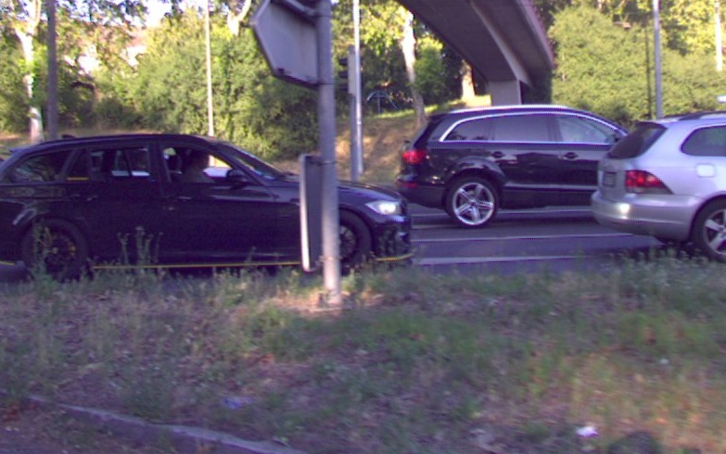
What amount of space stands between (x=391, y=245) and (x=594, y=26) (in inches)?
1878

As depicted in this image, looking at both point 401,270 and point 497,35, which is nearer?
point 401,270

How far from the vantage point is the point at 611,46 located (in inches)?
1900

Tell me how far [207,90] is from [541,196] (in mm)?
33170

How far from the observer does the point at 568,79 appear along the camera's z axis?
4761 centimetres

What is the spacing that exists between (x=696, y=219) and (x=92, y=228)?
232 inches

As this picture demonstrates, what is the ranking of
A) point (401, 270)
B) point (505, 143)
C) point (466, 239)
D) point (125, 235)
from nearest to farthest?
point (401, 270)
point (125, 235)
point (466, 239)
point (505, 143)

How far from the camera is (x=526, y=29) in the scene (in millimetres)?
36971

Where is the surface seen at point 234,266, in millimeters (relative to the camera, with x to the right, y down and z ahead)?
(-1247, 363, 9166)

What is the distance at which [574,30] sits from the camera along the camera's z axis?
48.5m

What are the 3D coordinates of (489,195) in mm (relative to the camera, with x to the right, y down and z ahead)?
(1784, -442, 12972)

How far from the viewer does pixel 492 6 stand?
106ft

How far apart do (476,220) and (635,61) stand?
37989mm

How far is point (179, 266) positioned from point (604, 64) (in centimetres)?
4202

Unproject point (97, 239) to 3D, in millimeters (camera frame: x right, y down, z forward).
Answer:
(-2548, 102, 9101)

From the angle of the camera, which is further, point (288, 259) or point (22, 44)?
point (22, 44)

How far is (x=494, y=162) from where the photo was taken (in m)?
13.0

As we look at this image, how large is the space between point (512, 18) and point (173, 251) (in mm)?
27636

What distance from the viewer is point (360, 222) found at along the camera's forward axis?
908 centimetres

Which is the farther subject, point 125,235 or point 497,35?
point 497,35

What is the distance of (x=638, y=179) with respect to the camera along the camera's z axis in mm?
9285

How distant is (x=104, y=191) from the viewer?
9.03 m

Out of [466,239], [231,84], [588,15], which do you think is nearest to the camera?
[466,239]
